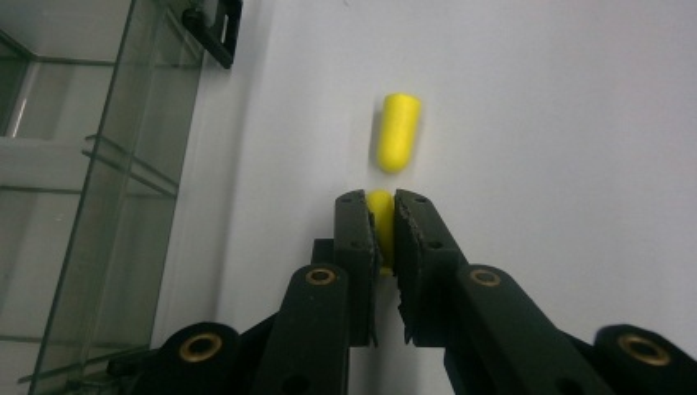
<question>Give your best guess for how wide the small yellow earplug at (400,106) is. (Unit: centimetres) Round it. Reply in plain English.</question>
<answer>Probably around 1 centimetre.</answer>
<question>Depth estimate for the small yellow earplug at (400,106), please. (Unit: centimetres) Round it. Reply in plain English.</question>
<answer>Roughly 11 centimetres.</answer>
